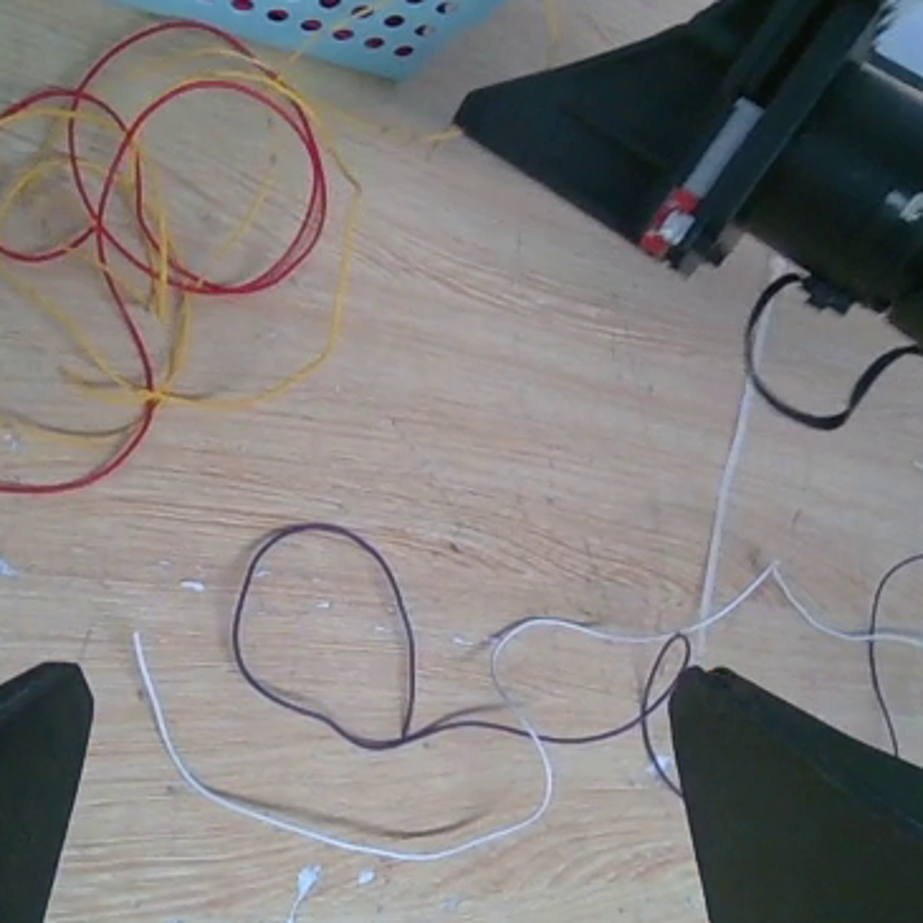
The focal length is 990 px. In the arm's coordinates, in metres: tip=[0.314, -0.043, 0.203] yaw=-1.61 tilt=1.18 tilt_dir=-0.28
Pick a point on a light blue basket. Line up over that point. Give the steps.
Light blue basket: pixel (380, 21)
Going straight down, the gripper lands at: (48, 763)
Error right in the image: about 0.098 m
Error up in the image: about 0.290 m
Image right, in the arm's axes = (cos(yaw), sin(yaw)) = (cos(-1.61), sin(-1.61)) = (-0.039, -0.999)
Image up, in the arm's axes = (-sin(yaw), cos(yaw)) = (0.999, -0.039)
Move = error right * image right + error up * image up = 0.098 * (-0.039, -0.999) + 0.290 * (0.999, -0.039) = (0.286, -0.109) m
New position = tip + move = (0.314, -0.043) + (0.286, -0.109) = (0.600, -0.152) m
Distance to move = sqrt(0.286^2 + (-0.109)^2) = 0.306 m
Lined up before moving (within 0.02 m)? 0.306 >= 0.02, so no
